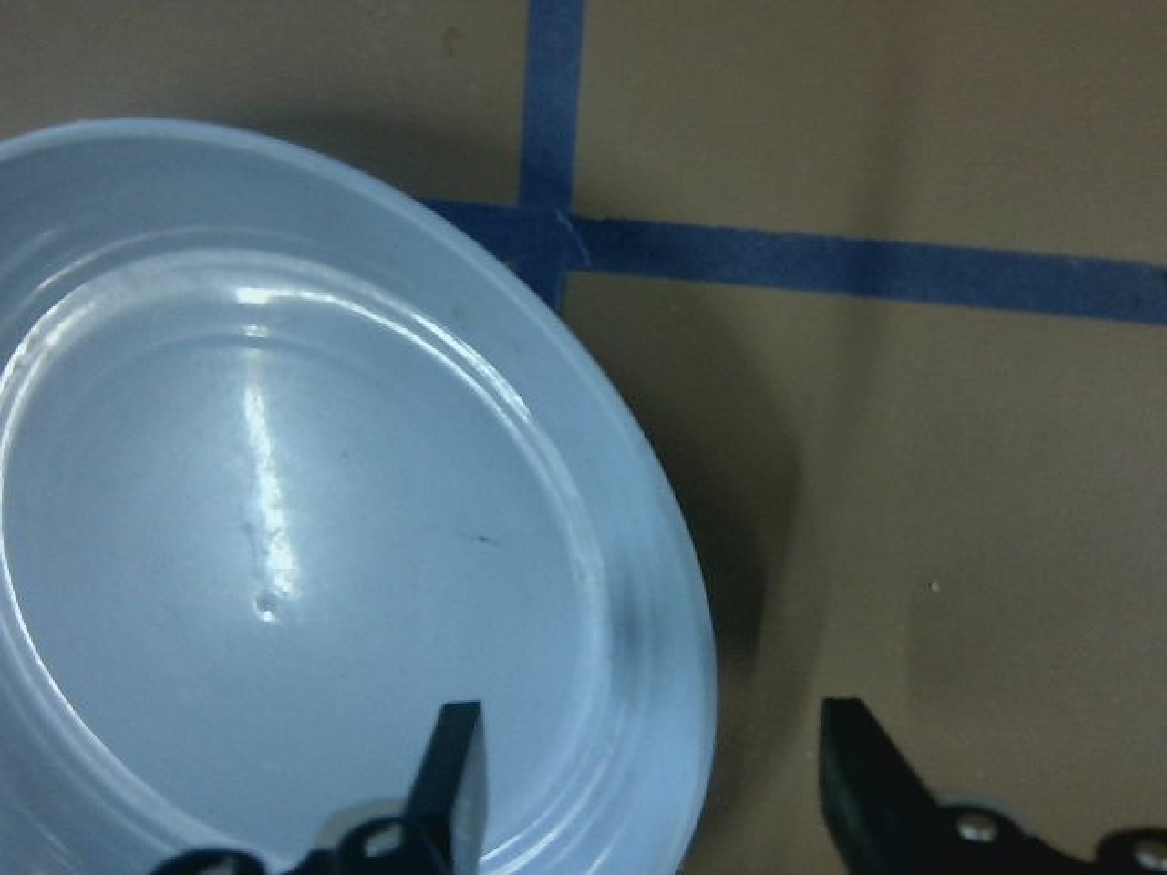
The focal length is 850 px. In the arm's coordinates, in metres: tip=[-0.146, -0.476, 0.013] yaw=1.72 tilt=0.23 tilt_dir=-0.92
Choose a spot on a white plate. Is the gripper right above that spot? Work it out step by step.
White plate: at (330, 493)
Spot straight below the gripper: (651, 735)
Gap right in the image ≈ -0.066 m
Gap up in the image ≈ 0.043 m
Image right, in the arm's axes = (cos(yaw), sin(yaw)) = (cos(1.72), sin(1.72)) = (-0.149, 0.989)
Image up, in the arm's axes = (-sin(yaw), cos(yaw)) = (-0.989, -0.149)
Move = gap right × image right + gap up × image up = -0.066 × (-0.149, 0.989) + 0.043 × (-0.989, -0.149) = (-0.033, -0.072) m
New position = tip + move = (-0.146, -0.476) + (-0.033, -0.072) = (-0.179, -0.548) m
Length of the move = √((-0.033)² + (-0.072)²) = 0.079 m
Lined up (within 0.02 m)? 0.079 ≥ 0.02, so no
